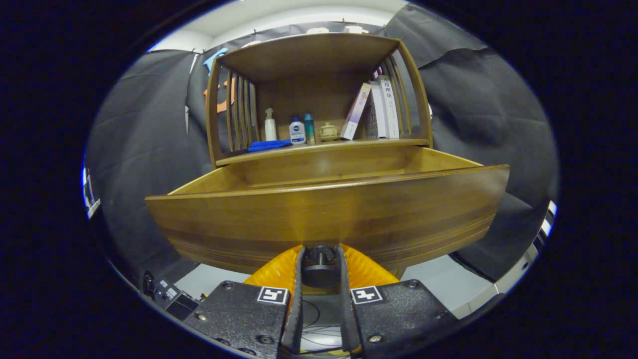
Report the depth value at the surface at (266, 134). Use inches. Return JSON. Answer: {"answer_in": 24.0}
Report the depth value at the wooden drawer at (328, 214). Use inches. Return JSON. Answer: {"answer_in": 5.3}
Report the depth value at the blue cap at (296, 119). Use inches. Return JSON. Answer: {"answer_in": 23.7}
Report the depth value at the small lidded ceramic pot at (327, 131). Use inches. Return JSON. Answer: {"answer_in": 22.8}
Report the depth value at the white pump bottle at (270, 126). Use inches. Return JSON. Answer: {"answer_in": 23.7}
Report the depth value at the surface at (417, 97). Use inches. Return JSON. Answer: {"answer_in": 12.0}
